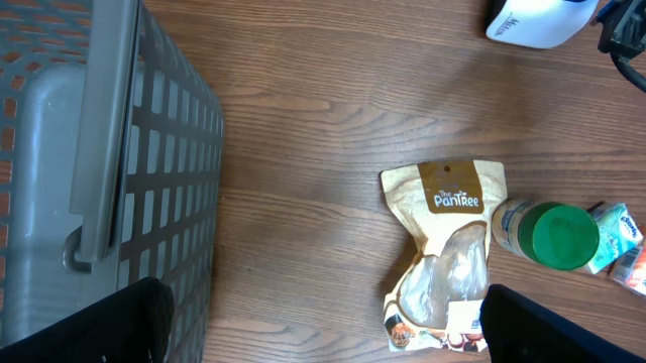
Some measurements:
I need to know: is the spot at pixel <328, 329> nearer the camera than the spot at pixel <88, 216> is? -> No.
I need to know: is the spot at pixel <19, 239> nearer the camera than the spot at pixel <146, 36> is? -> No.
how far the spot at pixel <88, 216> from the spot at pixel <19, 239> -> About 14.4 inches.
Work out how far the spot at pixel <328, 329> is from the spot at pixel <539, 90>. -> About 15.6 inches.
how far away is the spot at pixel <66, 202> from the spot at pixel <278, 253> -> About 10.5 inches.
